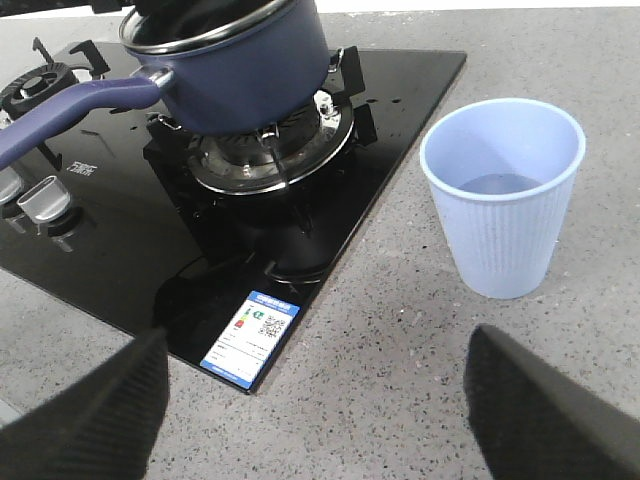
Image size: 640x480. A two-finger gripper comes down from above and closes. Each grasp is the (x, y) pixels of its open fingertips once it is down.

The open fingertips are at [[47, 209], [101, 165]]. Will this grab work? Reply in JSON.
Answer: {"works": false, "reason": "finger_hits_object"}

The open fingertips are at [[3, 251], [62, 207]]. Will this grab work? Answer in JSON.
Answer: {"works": false, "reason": "finger_hits_object"}

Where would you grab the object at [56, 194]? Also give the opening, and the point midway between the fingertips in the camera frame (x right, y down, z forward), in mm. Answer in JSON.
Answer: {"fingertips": [[29, 238], [85, 185]], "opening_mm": 77, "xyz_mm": [-271, -19, 504]}

